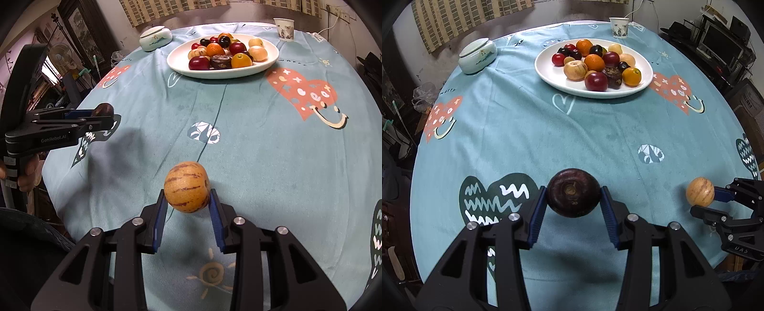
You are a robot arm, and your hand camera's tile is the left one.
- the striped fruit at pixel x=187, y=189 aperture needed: 0.034 m
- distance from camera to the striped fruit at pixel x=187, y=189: 0.096 m
